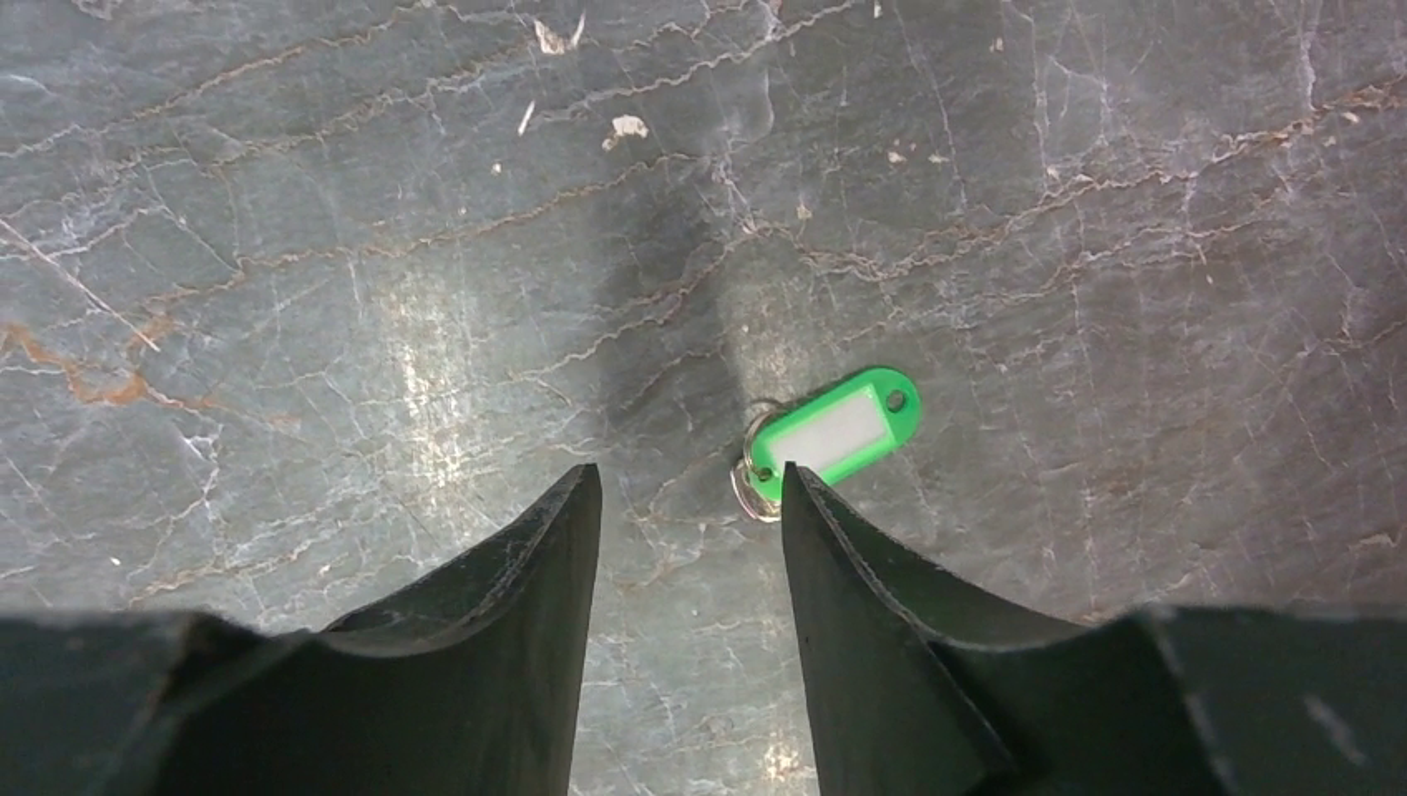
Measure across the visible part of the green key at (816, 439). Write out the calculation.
Real span ≈ 5.4 cm
Edge pixels: (735, 487), (915, 383)
Span in the image = √((915 - 735)² + (487 - 383)²) = 208 px
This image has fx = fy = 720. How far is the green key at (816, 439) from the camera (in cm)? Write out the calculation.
Distance = focal length × real span / span in the image = 720 × 5.4 / 208 = 18.7 cm
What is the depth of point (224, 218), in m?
0.161
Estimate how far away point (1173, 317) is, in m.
0.190
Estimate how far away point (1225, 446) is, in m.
0.201
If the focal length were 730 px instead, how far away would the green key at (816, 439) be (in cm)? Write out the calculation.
Distance = focal length × real span / span in the image = 730 × 5.4 / 208 = 19.0 cm
